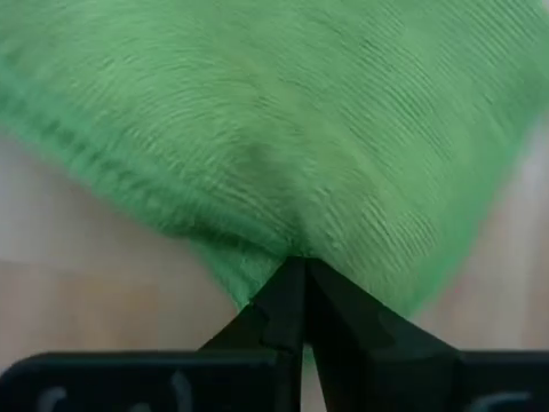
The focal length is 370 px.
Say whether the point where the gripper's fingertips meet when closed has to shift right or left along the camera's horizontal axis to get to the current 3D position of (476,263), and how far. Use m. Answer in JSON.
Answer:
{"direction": "right", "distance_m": 0.061}

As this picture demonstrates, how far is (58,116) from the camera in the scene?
0.295 feet

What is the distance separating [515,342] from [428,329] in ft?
0.127

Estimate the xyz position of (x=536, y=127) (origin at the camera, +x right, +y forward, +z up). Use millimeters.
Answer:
(101, 142, 30)

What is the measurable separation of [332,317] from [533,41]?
13.7 cm

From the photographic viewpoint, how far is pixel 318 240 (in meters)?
0.107

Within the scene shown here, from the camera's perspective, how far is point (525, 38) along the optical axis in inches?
5.45

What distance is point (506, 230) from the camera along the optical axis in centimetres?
13.4

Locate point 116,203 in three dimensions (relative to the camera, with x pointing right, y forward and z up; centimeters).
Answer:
(-4.0, 9.3, 0.1)

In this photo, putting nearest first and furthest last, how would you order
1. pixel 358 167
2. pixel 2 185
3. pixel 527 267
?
pixel 2 185 → pixel 358 167 → pixel 527 267

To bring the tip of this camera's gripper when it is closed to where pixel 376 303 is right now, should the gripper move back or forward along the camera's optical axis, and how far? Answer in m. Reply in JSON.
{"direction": "back", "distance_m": 0.034}

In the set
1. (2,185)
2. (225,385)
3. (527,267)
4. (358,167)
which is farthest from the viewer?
(527,267)

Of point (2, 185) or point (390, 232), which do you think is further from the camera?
point (390, 232)

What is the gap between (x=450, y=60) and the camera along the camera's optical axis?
0.422ft

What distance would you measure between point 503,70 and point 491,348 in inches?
3.93

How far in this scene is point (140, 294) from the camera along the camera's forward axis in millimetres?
94

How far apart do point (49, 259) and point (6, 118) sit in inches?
1.38

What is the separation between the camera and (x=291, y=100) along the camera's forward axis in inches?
4.32

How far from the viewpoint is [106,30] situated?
0.095 meters

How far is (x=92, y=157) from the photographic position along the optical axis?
0.092 metres

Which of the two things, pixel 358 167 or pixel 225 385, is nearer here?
pixel 225 385

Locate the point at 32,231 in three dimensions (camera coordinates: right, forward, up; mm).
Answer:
(-58, 88, -6)

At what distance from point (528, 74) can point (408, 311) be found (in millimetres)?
101

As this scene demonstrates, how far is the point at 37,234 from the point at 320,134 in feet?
0.262

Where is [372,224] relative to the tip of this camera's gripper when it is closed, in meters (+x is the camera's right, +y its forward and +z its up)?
(0.021, 0.003, 0.014)

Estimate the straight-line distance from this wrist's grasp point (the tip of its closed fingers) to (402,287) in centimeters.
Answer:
3.2
